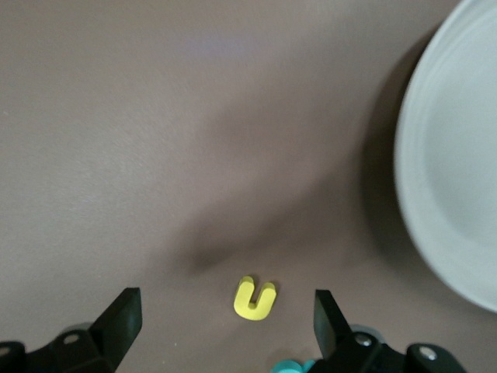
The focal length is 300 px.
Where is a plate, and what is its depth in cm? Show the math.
Position in the image: (446, 137)
Opposite edges: (445, 20), (445, 283)
Apparent span = 283 - 20 = 263 px
Real span ≈ 14.0 cm
Depth = focal length × real span / apparent span = 300 × 14.0 / 263 = 16.0 cm
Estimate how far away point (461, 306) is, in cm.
19.7
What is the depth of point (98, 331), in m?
0.11
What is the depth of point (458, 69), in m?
0.16
